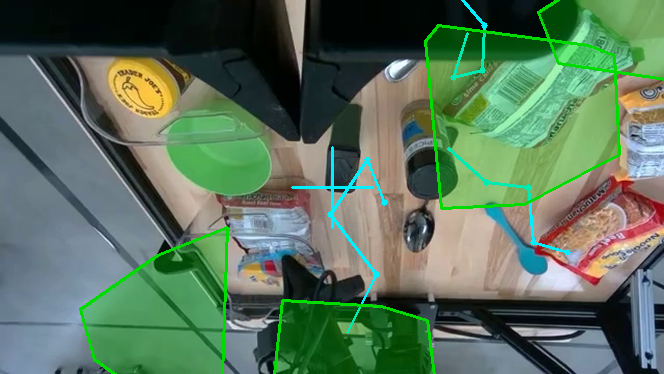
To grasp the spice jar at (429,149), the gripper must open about 0.042 metres.
